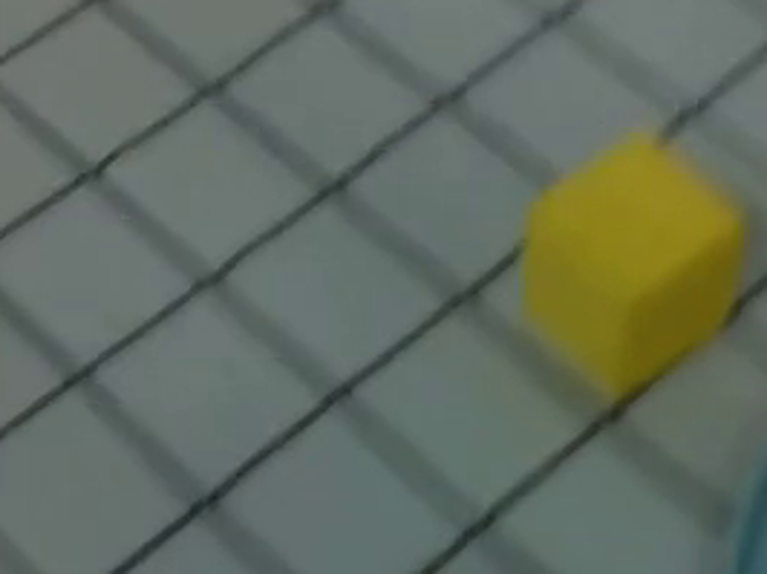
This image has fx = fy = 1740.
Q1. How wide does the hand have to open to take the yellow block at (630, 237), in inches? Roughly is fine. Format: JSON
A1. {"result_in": 2}

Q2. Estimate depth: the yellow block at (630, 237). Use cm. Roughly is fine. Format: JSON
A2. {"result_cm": 41}

